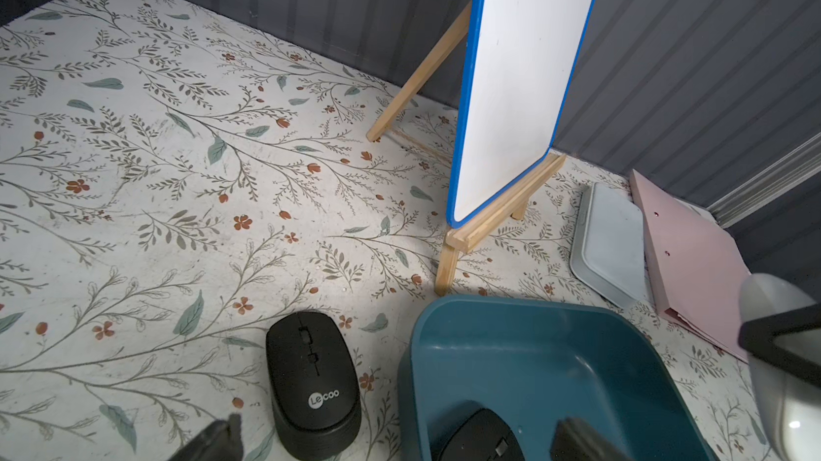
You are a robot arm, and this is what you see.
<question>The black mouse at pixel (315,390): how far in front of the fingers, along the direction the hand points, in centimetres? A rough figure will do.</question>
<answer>9</answer>
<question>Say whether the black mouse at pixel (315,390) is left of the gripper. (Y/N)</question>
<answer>Y</answer>
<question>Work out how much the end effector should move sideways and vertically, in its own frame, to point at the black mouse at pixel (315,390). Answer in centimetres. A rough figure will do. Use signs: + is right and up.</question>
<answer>-5, -9</answer>
